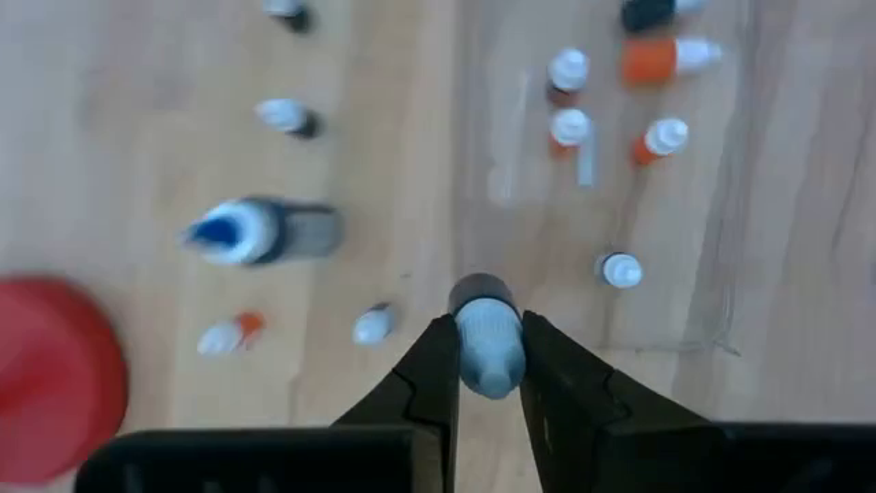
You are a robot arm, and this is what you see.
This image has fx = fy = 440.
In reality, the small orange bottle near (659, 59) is 0.023 m wide.
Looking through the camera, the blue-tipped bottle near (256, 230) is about 0.191 m away.
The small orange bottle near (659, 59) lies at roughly 0.239 m from the camera.
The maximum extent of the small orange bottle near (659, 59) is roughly 0.054 m.
